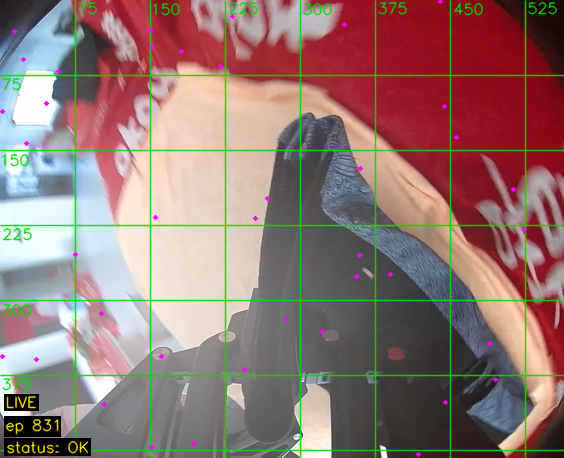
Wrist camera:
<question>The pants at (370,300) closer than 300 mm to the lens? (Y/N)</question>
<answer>Y</answer>
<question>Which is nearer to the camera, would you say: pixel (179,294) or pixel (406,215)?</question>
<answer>Pixel (406,215).</answer>
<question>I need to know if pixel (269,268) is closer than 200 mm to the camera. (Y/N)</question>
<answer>Y</answer>
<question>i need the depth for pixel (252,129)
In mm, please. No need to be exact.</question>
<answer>Close to 301 mm.</answer>
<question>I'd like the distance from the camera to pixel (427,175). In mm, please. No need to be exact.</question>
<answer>Roughly 194 mm.</answer>
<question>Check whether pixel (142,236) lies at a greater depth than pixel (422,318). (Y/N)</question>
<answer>Y</answer>
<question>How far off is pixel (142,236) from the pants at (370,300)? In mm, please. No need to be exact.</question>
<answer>roughly 493 mm</answer>
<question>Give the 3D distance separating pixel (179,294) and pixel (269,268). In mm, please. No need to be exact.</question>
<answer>Around 347 mm, point to point.</answer>
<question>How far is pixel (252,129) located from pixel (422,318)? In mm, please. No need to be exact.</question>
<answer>That's roughly 339 mm.</answer>
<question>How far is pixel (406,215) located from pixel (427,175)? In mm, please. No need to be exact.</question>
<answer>Estimated: 54 mm.</answer>
